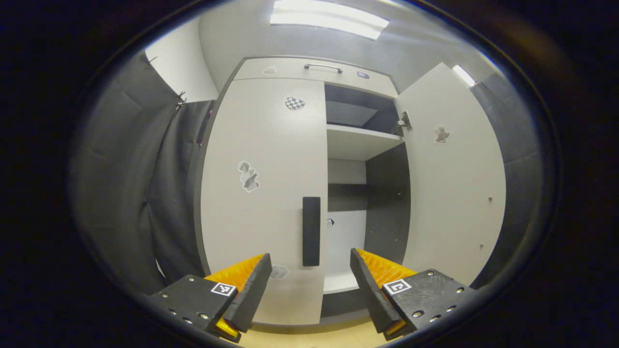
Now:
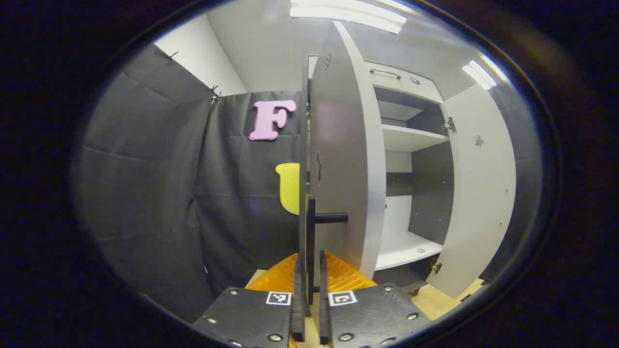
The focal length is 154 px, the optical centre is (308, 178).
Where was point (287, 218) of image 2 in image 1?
hidden
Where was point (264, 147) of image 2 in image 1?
hidden
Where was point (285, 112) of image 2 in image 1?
hidden
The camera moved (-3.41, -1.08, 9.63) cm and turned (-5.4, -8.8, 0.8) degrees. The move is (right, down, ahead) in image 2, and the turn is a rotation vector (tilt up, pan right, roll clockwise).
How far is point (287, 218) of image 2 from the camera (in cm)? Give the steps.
Match in image 1: hidden, so can't triangulate
Depth ≈ 80.5 cm
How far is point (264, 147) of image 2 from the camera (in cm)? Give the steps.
Match in image 1: hidden, so can't triangulate
Depth ≈ 82.5 cm
